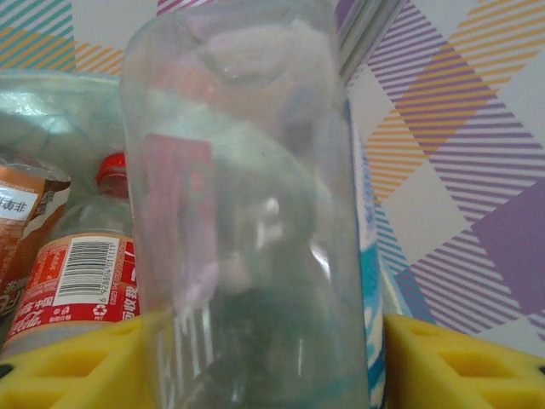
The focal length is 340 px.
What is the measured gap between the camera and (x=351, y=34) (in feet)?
1.461

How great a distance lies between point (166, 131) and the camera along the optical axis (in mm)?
76

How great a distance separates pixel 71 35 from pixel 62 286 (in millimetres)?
372

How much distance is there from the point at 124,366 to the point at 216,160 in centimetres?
4.5

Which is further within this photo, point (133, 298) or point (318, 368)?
point (133, 298)

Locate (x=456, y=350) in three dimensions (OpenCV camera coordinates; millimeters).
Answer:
(40, 30, 70)

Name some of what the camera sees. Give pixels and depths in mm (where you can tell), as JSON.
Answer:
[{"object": "clear bottle", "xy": [247, 196]}, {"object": "orange-labelled bottle", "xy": [17, 213], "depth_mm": 147}, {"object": "red-labelled bottle", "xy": [81, 273], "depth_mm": 140}]

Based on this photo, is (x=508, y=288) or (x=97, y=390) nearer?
(x=97, y=390)

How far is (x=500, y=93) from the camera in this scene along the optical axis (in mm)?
300

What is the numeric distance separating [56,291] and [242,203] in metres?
0.108

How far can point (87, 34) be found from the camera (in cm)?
39.0

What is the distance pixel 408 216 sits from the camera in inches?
15.36

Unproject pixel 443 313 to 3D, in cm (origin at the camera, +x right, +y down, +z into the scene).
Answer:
(18.1, 11.2, 34.5)

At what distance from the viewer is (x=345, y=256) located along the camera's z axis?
0.069m

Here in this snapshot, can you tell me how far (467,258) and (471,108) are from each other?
0.481 ft

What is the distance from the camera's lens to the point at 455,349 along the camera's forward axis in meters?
0.070

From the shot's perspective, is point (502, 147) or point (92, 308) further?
point (502, 147)

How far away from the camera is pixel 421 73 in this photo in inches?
14.83
